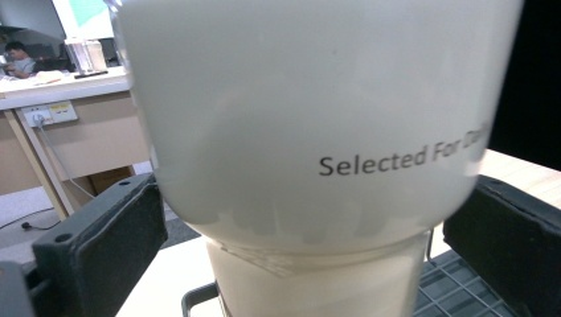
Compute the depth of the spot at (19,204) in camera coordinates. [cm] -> I'd estimate 188.9 cm.
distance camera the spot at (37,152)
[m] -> Looks like 1.224 m.
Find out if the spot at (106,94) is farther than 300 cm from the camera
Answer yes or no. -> no
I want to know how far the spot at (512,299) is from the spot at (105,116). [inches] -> Straight line: 58.3 in.
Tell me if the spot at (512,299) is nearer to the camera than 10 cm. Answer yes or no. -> yes
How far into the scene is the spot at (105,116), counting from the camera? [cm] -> The depth is 127.1 cm.
